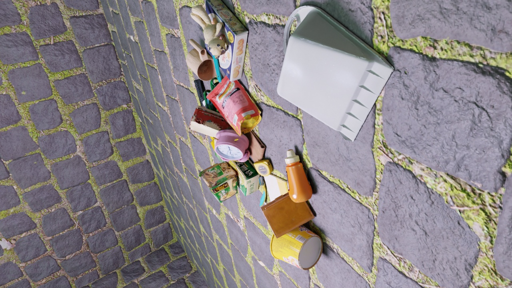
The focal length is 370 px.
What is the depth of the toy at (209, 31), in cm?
106.0
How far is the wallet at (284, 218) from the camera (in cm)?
110.1
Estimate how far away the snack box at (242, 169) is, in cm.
139.6
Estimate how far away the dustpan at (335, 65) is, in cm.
79.6
